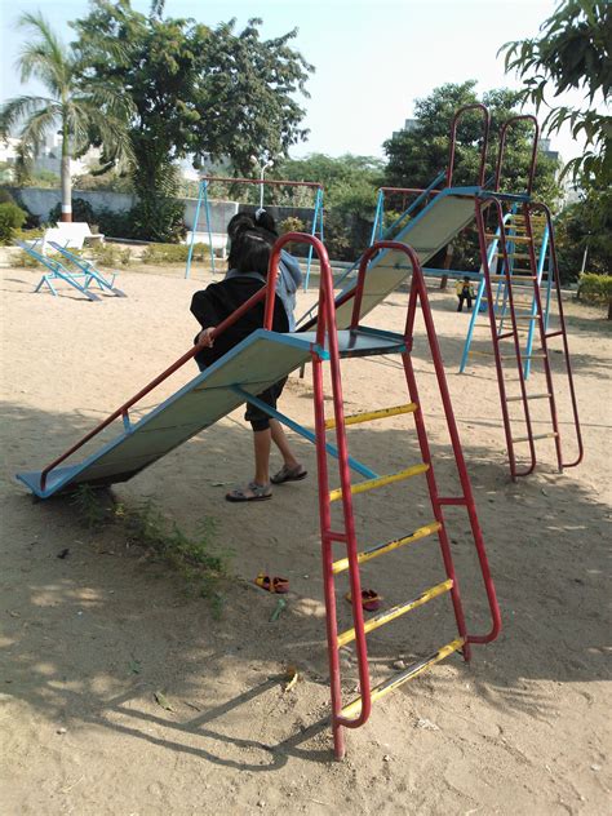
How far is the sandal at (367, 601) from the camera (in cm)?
321.3
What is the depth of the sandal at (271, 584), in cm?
329.5
